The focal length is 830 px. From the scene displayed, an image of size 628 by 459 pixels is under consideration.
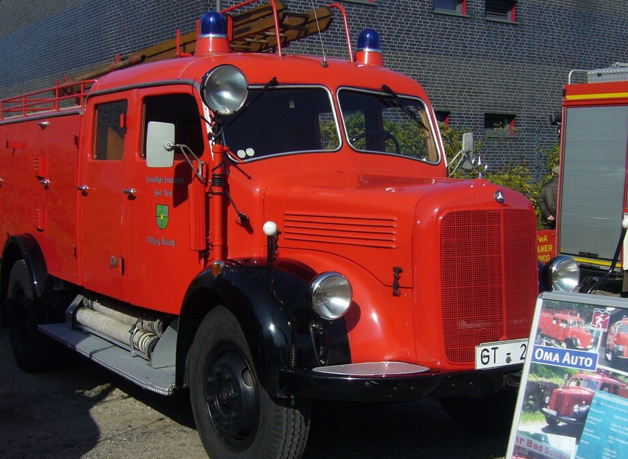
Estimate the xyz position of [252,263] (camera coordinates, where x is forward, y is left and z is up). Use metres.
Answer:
(4.75, 0.36, -0.20)

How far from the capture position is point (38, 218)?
7.53 meters

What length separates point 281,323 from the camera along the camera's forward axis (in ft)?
13.9

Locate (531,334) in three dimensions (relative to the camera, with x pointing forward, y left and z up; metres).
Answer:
(4.05, -1.06, -0.51)

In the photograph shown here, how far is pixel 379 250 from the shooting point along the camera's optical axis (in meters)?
4.56

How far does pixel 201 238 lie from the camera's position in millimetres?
5173

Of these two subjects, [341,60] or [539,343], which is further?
[341,60]

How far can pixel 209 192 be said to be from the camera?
16.6 ft

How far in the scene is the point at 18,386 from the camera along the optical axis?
707 centimetres

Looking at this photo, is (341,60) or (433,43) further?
(433,43)

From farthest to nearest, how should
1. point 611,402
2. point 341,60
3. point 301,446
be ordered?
point 341,60
point 301,446
point 611,402

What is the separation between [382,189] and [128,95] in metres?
2.35

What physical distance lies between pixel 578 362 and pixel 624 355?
0.20m

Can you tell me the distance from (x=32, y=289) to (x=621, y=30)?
18.1 meters

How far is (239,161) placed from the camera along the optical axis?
520 cm

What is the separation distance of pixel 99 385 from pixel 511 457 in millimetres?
4226

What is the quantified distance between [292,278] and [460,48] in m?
14.7

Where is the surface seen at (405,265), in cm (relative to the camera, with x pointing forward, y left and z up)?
(444, -49, -19)

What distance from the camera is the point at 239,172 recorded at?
17.0 ft

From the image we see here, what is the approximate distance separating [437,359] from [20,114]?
5.85 meters

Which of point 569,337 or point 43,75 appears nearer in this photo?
point 569,337

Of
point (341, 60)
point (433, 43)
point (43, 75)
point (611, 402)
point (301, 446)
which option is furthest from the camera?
point (43, 75)

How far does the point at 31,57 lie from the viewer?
70.3 ft
